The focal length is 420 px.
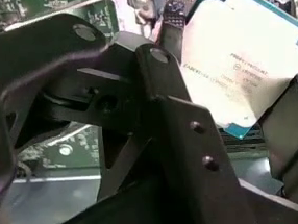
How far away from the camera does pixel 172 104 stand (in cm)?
9.0

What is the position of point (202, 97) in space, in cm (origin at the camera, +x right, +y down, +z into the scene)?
(2.0, -0.5, 15.0)

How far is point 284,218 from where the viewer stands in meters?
0.084

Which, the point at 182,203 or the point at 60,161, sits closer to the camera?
the point at 182,203

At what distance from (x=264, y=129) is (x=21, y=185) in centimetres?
18.0

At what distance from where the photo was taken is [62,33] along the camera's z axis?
101 mm

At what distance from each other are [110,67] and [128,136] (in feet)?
0.061

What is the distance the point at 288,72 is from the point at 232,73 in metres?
0.019

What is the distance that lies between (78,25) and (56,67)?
0.019 m

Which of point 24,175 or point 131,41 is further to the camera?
point 24,175

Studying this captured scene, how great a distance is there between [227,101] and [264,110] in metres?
0.015

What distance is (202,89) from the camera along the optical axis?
0.488 ft

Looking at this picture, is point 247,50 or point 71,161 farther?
point 71,161

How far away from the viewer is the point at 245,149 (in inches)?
9.86

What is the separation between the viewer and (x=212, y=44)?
13.8cm

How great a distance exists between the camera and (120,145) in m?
0.110

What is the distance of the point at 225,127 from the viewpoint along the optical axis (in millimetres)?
158

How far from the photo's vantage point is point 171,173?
7.7cm

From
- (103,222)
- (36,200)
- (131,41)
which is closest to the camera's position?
(103,222)

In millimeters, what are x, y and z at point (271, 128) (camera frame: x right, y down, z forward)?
(44, 6, 146)

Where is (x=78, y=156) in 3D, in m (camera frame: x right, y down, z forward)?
(-0.044, 0.028, 0.272)

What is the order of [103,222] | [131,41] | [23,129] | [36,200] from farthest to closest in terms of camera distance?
[36,200], [131,41], [23,129], [103,222]

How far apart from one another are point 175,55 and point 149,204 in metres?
0.060
